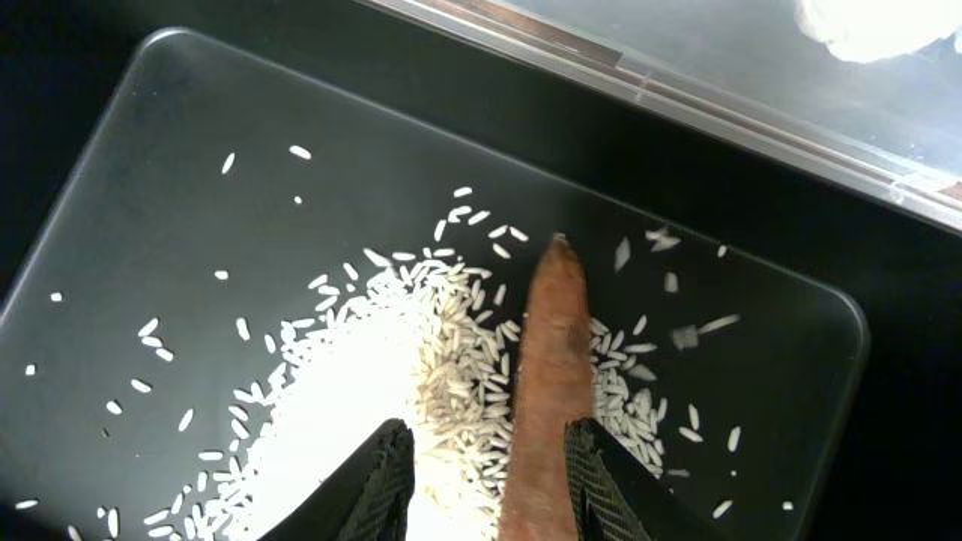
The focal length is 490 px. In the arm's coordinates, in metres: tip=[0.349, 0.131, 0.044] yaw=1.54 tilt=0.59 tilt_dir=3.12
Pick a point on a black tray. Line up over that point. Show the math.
Black tray: at (158, 220)
Where the gripper would land: (483, 407)
Error right in the image ≈ -0.103 m
Error up in the image ≈ 0.056 m
Image right, in the arm's axes = (cos(yaw), sin(yaw)) = (cos(1.54), sin(1.54)) = (0.031, 1.000)
Image up, in the arm's axes = (-sin(yaw), cos(yaw)) = (-1.000, 0.031)
Move = error right * image right + error up * image up = -0.103 * (0.031, 1.000) + 0.056 * (-1.000, 0.031) = (-0.059, -0.101) m
New position = tip + move = (0.349, 0.131) + (-0.059, -0.101) = (0.290, 0.030) m
Length of the move = sqrt((-0.059)^2 + (-0.101)^2) = 0.117 m
Already lined up (within 0.02 m)? 0.117 >= 0.02, so no
